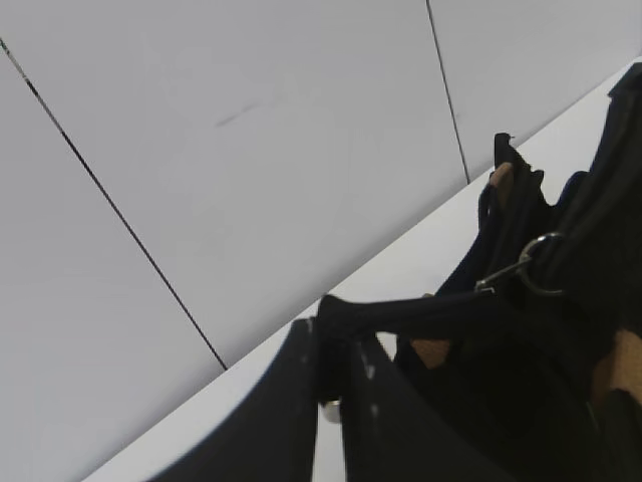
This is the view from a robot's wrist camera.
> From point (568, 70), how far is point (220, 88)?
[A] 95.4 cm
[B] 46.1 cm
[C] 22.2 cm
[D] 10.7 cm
B
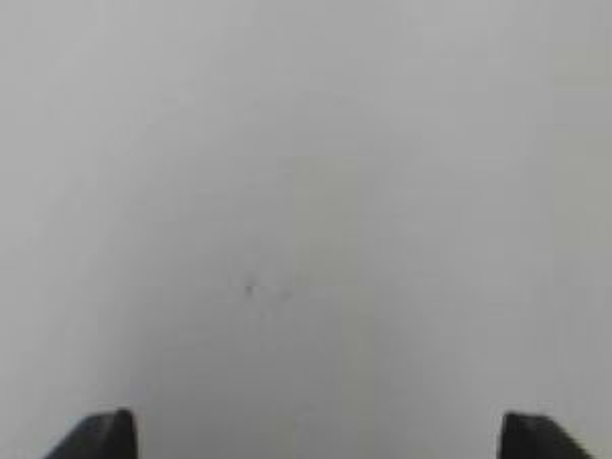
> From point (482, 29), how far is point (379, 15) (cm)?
3.0 cm
